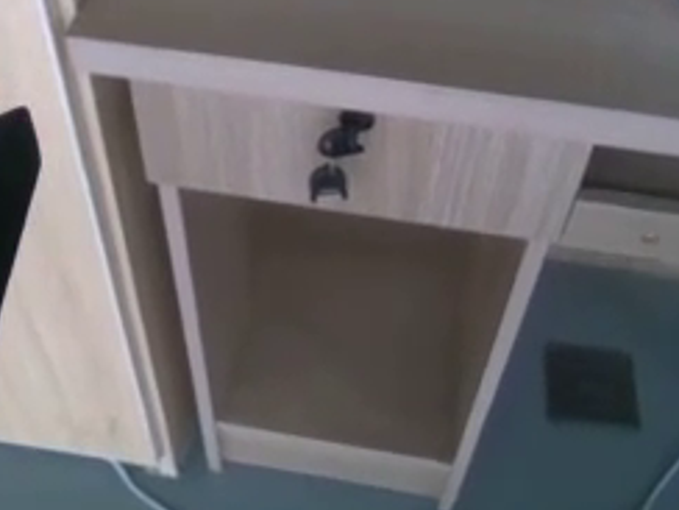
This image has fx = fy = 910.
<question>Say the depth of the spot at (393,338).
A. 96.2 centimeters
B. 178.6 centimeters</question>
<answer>A</answer>
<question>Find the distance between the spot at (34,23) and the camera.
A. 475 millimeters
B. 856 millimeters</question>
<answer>A</answer>
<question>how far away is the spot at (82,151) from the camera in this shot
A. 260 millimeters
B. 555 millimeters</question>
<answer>B</answer>
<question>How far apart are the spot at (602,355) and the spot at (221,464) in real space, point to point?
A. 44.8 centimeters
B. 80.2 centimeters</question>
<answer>A</answer>
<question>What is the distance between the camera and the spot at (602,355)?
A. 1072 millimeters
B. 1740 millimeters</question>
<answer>A</answer>
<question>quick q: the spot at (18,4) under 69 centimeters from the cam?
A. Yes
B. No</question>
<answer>A</answer>
